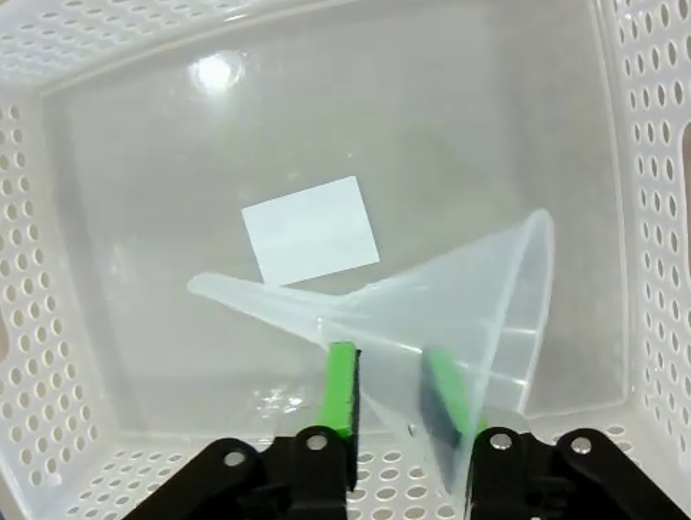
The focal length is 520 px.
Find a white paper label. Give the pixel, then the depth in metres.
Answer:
(309, 228), 0.213 metres

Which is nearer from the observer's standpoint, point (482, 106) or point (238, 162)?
point (482, 106)

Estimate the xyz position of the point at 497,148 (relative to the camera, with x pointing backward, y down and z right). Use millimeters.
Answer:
(-191, -43, 58)

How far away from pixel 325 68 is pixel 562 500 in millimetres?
171

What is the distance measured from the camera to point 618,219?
0.19 metres

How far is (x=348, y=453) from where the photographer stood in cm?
10.6

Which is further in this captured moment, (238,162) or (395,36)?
(238,162)

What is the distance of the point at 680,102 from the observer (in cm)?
12.9

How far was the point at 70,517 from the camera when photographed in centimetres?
19.5

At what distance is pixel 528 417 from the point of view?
0.21 metres

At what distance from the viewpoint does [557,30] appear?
17.5 centimetres

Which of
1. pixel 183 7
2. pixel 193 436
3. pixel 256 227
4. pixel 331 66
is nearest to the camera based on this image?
pixel 183 7

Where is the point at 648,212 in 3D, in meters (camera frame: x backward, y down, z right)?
(-0.172, -0.017, 0.115)

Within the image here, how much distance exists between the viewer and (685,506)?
0.461 feet

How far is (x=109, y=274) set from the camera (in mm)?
238

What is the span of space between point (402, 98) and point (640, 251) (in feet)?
0.37

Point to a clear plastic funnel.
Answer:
(484,291)

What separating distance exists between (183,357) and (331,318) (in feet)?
0.26

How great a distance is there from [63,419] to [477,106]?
0.24 metres
